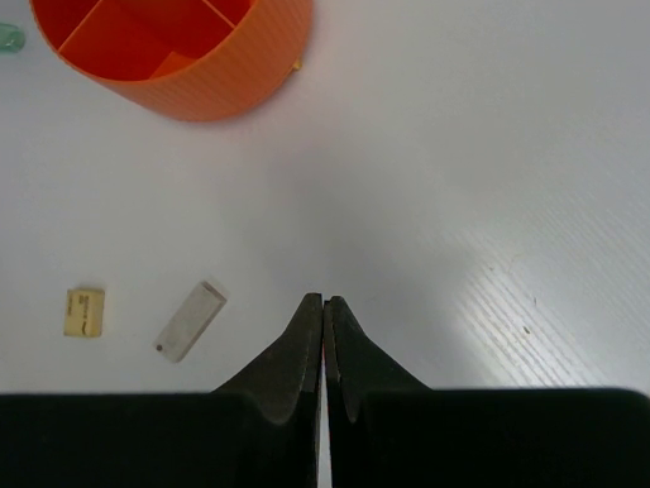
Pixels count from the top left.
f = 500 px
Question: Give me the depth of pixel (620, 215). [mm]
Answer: 283

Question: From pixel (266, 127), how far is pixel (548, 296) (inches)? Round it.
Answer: 8

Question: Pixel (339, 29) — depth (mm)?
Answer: 330

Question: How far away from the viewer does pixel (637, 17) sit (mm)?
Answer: 288

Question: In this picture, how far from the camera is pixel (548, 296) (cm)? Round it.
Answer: 29

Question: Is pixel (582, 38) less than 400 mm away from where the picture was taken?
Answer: yep

